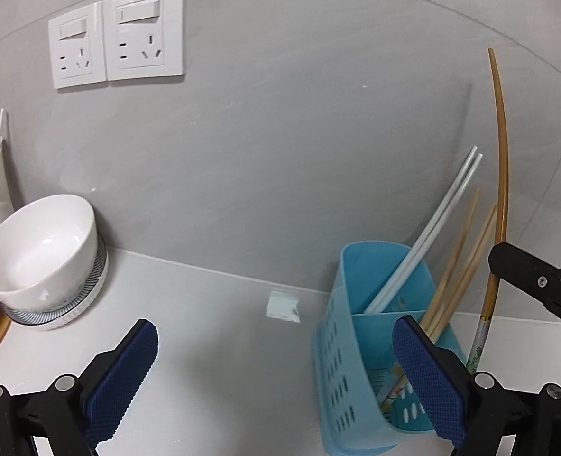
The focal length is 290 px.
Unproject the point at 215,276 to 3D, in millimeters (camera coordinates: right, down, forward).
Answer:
(-83, 62, 362)

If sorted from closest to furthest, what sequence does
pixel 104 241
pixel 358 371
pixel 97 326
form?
pixel 358 371 → pixel 97 326 → pixel 104 241

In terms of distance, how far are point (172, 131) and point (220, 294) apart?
19.5 cm

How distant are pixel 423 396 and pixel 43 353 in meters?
0.373

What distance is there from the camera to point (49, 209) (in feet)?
1.038

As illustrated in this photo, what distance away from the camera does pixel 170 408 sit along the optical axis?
227mm

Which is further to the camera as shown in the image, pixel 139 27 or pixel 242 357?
pixel 242 357

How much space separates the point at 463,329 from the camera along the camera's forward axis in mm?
328

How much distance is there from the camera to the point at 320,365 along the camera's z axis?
0.261m

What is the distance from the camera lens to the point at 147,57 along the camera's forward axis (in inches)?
8.08

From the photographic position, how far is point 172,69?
0.213 metres

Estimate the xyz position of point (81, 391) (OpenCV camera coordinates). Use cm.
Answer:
(-5.6, 4.5, 5.8)

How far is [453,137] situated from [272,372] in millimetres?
283

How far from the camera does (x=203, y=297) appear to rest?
33.5 centimetres

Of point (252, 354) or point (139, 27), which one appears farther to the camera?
point (252, 354)

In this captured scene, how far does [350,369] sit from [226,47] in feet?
0.855

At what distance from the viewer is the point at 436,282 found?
319 mm

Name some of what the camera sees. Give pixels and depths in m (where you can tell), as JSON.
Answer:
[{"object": "white countertop", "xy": [205, 311], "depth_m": 0.320}, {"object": "blue utensil holder", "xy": [364, 358]}]
